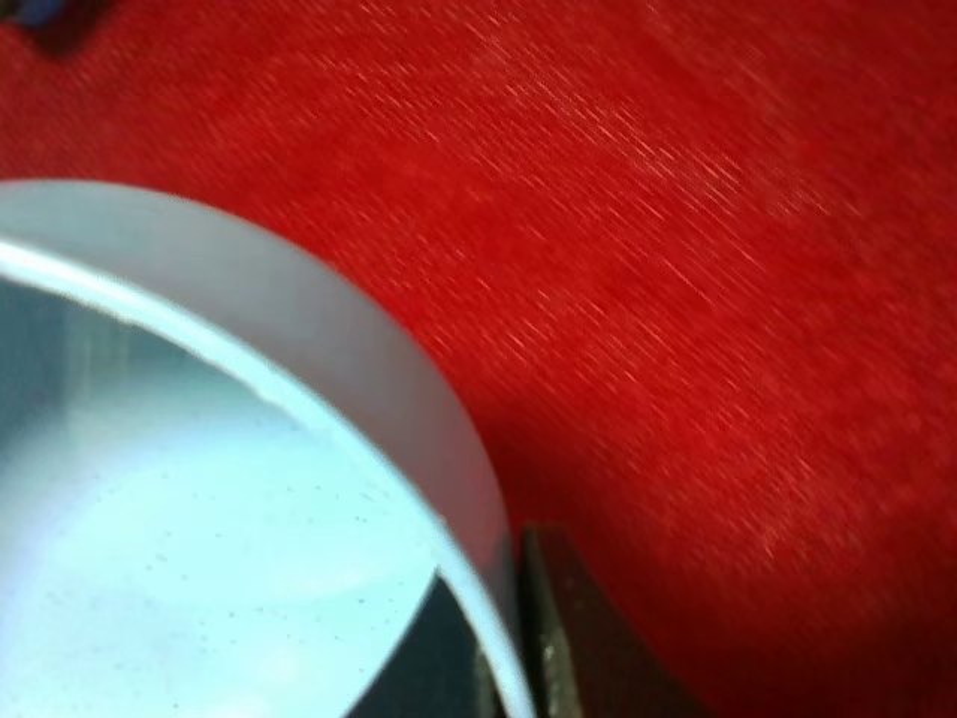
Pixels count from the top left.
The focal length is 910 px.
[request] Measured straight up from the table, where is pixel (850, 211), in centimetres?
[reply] 0.0 cm
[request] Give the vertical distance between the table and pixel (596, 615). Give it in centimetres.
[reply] 14.3 cm
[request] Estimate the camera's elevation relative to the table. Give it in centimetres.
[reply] 22.7 cm
